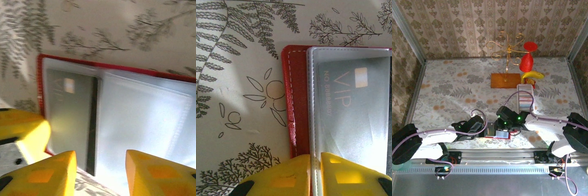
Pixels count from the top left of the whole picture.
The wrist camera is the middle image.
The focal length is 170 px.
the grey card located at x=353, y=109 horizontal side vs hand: Right
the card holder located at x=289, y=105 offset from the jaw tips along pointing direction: 0.8 cm
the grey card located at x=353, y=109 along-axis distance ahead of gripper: 1.7 cm
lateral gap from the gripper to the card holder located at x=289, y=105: Left 1.4 cm
